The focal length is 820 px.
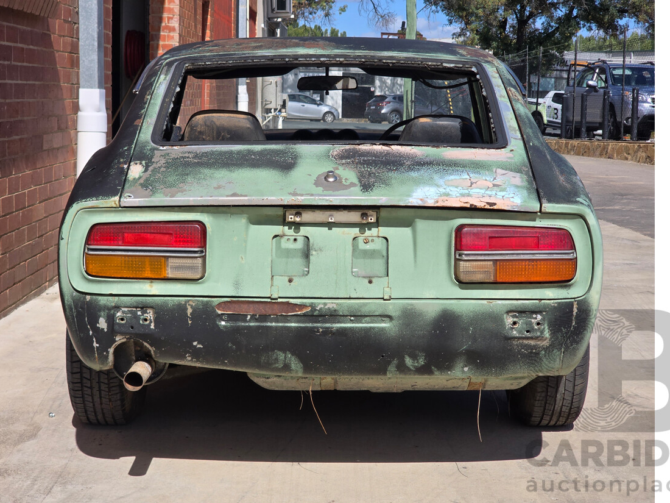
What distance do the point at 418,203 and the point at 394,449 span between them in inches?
44.8

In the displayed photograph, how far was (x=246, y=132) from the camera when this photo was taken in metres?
3.59

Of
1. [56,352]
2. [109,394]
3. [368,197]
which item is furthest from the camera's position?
[56,352]

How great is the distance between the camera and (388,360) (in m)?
2.72

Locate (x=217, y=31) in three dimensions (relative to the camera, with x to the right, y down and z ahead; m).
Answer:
(-2.18, -4.07, 15.06)

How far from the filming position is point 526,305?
2696mm

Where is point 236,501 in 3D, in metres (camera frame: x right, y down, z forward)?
(-0.34, 0.86, 2.80)

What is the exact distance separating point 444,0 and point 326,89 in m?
34.1

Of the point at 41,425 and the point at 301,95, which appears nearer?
the point at 41,425

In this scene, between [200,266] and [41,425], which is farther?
[41,425]

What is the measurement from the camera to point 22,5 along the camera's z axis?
513 centimetres

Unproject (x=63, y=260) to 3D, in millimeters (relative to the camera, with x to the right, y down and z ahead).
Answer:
(-912, 29, 2720)

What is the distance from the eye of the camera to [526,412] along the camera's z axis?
346 centimetres

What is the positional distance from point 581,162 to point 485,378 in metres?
16.3

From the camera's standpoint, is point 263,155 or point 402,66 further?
point 402,66

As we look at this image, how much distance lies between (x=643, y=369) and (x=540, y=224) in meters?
2.13

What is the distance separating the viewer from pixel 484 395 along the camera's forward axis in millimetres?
3942

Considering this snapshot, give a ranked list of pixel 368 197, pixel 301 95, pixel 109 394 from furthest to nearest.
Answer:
pixel 301 95, pixel 109 394, pixel 368 197

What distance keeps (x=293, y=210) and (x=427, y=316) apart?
0.56 m

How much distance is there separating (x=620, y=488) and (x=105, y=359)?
1.91 meters

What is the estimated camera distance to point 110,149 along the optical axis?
3084 mm

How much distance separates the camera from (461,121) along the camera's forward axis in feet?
12.5

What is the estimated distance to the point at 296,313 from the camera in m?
2.68
